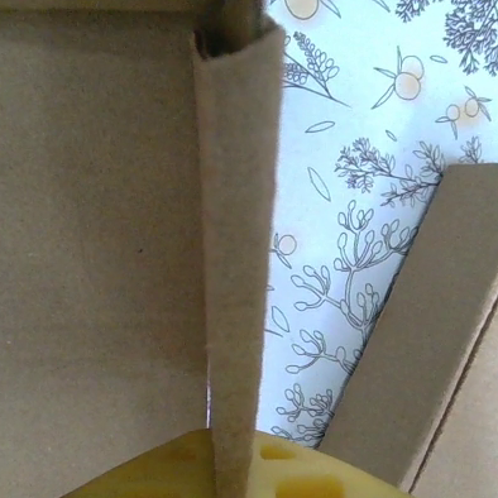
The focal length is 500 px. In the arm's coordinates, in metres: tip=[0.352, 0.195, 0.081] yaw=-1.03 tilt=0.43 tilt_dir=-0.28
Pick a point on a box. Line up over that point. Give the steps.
Box: pixel (46, 181)
Spot straight below the gripper: (169, 370)
Offset right in the image ~ -0.030 m
Offset up in the image ~ 0.053 m
Image right, in the arm's axes = (cos(yaw), sin(yaw)) = (cos(-1.03), sin(-1.03)) = (0.515, -0.857)
Image up, in the arm's axes = (-sin(yaw), cos(yaw)) = (0.857, 0.515)
Move = offset right * image right + offset up * image up = -0.030 * (0.515, -0.857) + 0.053 * (0.857, 0.515) = (0.030, 0.053) m
Goal = tip + move = (0.352, 0.195) + (0.030, 0.053) = (0.382, 0.248) m
Length of the move = sqrt(0.030**2 + 0.053**2) = 0.061 m
Lined up before moving (within 0.02 m)? 0.061 >= 0.02, so no
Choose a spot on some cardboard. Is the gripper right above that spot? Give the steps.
Cardboard: pixel (489, 367)
Spot straight below the gripper: (169, 370)
Offset right in the image ~ 0.094 m
Offset up in the image ~ -0.004 m
Image right, in the arm's axes = (cos(yaw), sin(yaw)) = (cos(-1.03), sin(-1.03)) = (0.515, -0.857)
Image up, in the arm's axes = (-sin(yaw), cos(yaw)) = (0.857, 0.515)
Move = offset right * image right + offset up * image up = 0.094 * (0.515, -0.857) + (-0.004) * (0.857, 0.515) = (0.045, -0.083) m
Goal = tip + move = (0.352, 0.195) + (0.045, -0.083) = (0.397, 0.112) m
Length of the move = sqrt(0.045**2 + (-0.083)**2) = 0.094 m
Lined up (within 0.02 m)? 0.094 >= 0.02, so no
